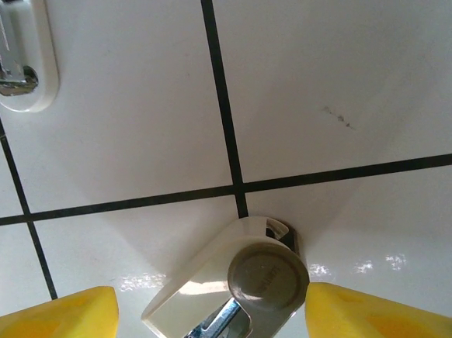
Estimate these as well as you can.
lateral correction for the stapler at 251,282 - 1cm to the right.
